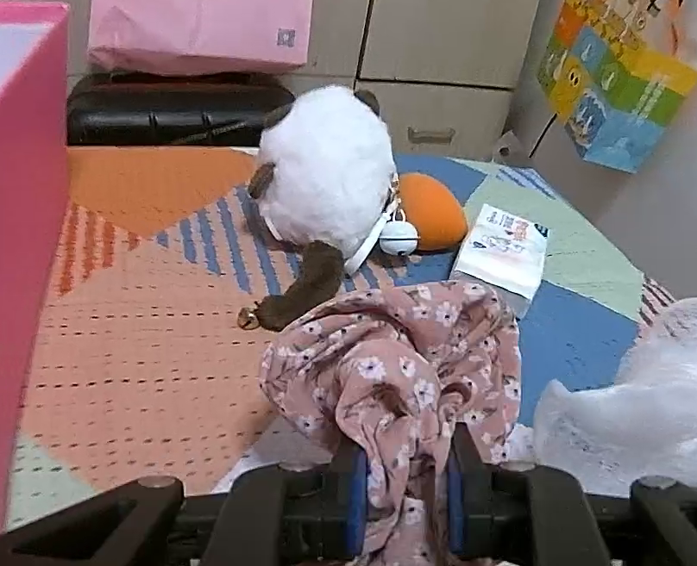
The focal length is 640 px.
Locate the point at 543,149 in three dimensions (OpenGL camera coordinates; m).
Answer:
(0.366, 0.255, -1.166)

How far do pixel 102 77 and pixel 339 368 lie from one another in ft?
2.836

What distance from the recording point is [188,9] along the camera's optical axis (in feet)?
2.641

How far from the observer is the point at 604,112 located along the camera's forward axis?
81.4cm

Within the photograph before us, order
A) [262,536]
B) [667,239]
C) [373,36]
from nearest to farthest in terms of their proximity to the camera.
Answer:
[262,536]
[667,239]
[373,36]

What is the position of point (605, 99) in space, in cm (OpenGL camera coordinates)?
(35.1, 25.6, -81.7)

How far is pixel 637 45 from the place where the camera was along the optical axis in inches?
29.55

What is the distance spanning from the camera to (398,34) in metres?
1.072

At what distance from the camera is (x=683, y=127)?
805 mm

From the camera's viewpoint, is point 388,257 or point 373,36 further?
point 373,36

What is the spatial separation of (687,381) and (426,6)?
3.421ft

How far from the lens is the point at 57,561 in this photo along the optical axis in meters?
0.067

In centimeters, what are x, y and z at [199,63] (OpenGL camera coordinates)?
(-20.9, 30.2, -84.0)

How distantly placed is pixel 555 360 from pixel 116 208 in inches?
9.44

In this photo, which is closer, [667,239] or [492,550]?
[492,550]

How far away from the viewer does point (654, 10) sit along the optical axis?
78.2 cm

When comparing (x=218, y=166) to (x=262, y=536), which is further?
(x=218, y=166)

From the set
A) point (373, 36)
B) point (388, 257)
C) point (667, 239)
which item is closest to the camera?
point (388, 257)

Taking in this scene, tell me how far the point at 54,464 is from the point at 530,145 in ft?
3.800

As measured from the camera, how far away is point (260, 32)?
2.763ft

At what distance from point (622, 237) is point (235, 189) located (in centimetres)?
76.6

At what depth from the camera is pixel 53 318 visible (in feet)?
0.828

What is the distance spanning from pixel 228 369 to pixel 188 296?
4.9cm
